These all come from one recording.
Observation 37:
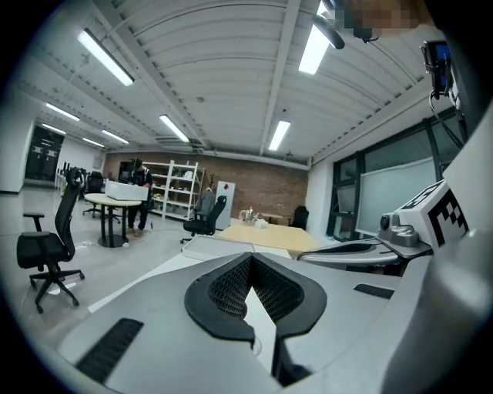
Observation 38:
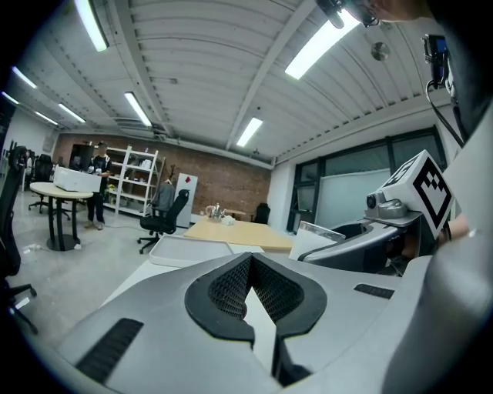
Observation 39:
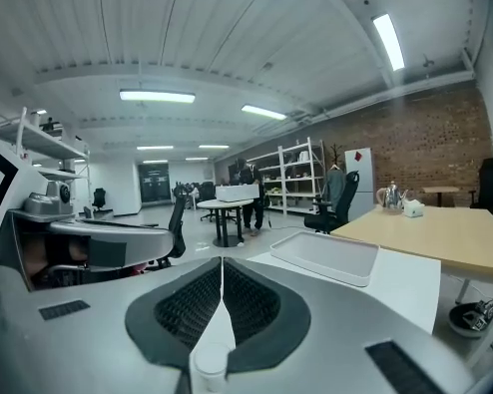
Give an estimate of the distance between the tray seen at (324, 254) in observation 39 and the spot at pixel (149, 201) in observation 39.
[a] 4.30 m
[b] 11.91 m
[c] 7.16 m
[c] 7.16 m
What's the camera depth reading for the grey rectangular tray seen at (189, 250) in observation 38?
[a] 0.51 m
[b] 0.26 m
[a] 0.51 m
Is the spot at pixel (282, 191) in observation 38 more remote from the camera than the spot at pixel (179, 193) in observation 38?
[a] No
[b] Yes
[b] Yes
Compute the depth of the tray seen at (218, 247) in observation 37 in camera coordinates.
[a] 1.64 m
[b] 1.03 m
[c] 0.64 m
[c] 0.64 m
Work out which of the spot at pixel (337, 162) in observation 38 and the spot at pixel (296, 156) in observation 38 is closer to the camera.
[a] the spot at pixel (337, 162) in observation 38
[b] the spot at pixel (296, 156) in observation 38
[a] the spot at pixel (337, 162) in observation 38
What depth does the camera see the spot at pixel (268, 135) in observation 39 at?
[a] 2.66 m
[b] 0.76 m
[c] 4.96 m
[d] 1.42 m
[c] 4.96 m
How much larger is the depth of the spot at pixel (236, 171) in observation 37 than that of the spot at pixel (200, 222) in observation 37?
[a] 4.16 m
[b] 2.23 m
[b] 2.23 m
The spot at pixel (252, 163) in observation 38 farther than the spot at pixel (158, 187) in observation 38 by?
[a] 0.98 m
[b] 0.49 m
[a] 0.98 m
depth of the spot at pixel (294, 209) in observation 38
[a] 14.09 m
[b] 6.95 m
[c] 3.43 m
[c] 3.43 m
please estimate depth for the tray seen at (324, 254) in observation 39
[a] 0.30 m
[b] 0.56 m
[b] 0.56 m
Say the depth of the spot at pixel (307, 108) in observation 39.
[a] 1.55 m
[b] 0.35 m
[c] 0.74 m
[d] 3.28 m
[d] 3.28 m
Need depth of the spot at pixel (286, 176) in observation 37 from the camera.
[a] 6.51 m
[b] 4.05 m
[b] 4.05 m
